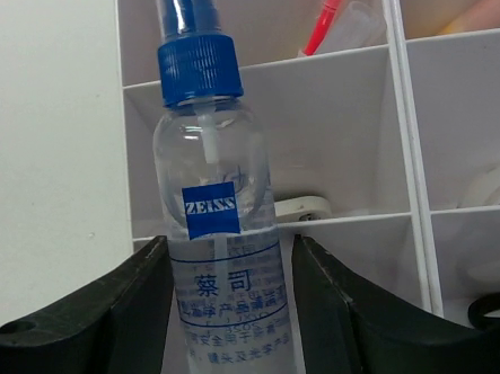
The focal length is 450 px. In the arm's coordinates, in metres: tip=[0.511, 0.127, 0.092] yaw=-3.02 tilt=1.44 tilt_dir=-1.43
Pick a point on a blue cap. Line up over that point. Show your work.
Blue cap: pixel (200, 69)
Going straight down, the gripper lands at: (231, 246)
Error right in the picture: about 0.002 m
Error up in the picture: about 0.026 m
Picture right, in the arm's axes = (cos(yaw), sin(yaw)) = (cos(-3.02), sin(-3.02)) = (-0.993, -0.121)
Picture up, in the arm's axes = (-sin(yaw), cos(yaw)) = (0.121, -0.993)
Move = error right * picture right + error up * picture up = 0.002 * (-0.993, -0.121) + 0.026 * (0.121, -0.993) = (0.001, -0.026) m
Target = tip + move = (0.511, 0.127) + (0.001, -0.026) = (0.512, 0.101) m
Length of the move = sqrt(0.001^2 + (-0.026)^2) = 0.026 m
Lined up before the move (within 0.02 m)? 0.026 >= 0.02, so no
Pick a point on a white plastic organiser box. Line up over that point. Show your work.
White plastic organiser box: pixel (404, 107)
Going straight down, the gripper lands at: (231, 246)
Error right in the picture: about 0.059 m
Error up in the picture: about 0.032 m
Picture right, in the arm's axes = (cos(yaw), sin(yaw)) = (cos(-3.02), sin(-3.02)) = (-0.993, -0.121)
Picture up, in the arm's axes = (-sin(yaw), cos(yaw)) = (0.121, -0.993)
Move = error right * picture right + error up * picture up = 0.059 * (-0.993, -0.121) + 0.032 * (0.121, -0.993) = (-0.055, -0.039) m
Target = tip + move = (0.511, 0.127) + (-0.055, -0.039) = (0.456, 0.088) m
Length of the move = sqrt((-0.055)^2 + (-0.039)^2) = 0.067 m
Lined up before the move (within 0.02 m)? 0.067 >= 0.02, so no
